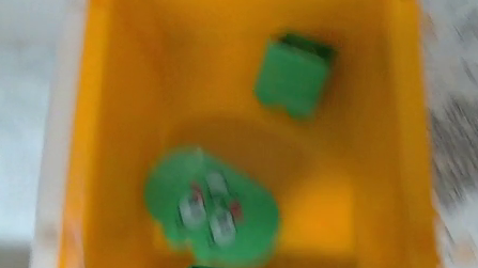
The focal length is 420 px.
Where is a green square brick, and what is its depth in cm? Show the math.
Location: (293, 73)
Edges: (280, 108), (307, 38)
Size in pixels = √((307 − 280)² + (108 − 38)²) = 75 px
True size ≈ 3.6 cm
Depth = focal length × true size ÷ size in pixels = 420 × 3.6 ÷ 75 = 20.2 cm
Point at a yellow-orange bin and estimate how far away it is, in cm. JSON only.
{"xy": [143, 30], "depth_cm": 18.4}
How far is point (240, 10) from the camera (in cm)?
19.8
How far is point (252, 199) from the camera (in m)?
0.179
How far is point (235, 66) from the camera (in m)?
0.225
